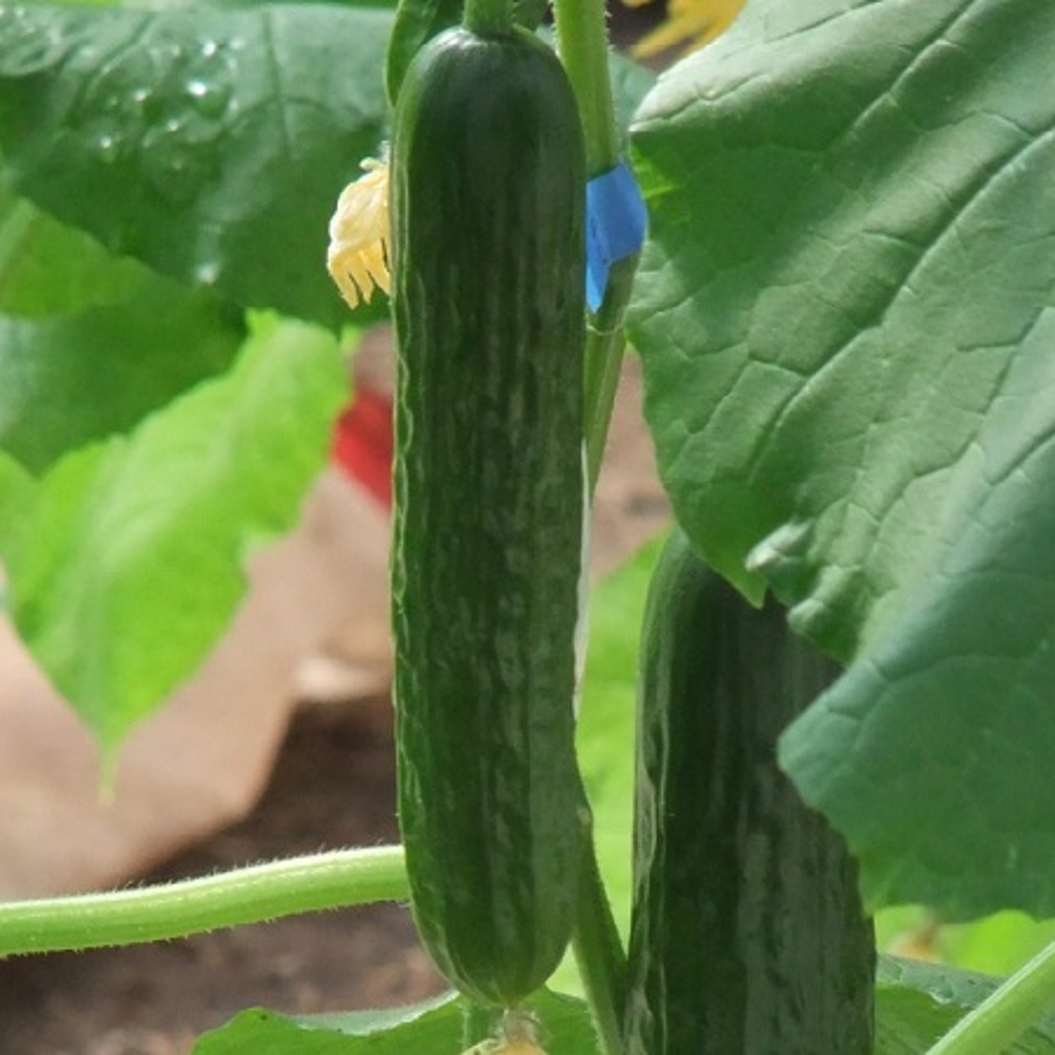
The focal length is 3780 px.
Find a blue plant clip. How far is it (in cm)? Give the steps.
Pixel: (610, 226)
Edge pixels: (594, 310), (624, 165)
Apparent size = √((624 - 594)² + (310 - 165)²) = 148 px
Actual size ≈ 2.6 cm
Depth = focal length × actual size / apparent size = 3780 × 2.6 / 148 = 66.4 cm
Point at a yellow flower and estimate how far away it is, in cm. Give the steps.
Pixel: (362, 235)
Edge pixels: (352, 305), (371, 158)
Apparent size = √((371 - 352)² + (305 - 158)²) = 148 px
Actual size ≈ 2.7 cm
Depth = focal length × actual size / apparent size = 3780 × 2.7 / 148 = 69.0 cm
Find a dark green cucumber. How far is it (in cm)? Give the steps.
Pixel: (488, 500)
Edge pixels: (488, 36), (488, 999)
Apparent size = 999 - 36 = 963 px
Actual size ≈ 15.8 cm
Depth = focal length × actual size / apparent size = 3780 × 15.8 / 963 = 62.0 cm
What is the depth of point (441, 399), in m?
0.616
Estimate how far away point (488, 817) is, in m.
0.625
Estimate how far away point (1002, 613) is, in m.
0.573
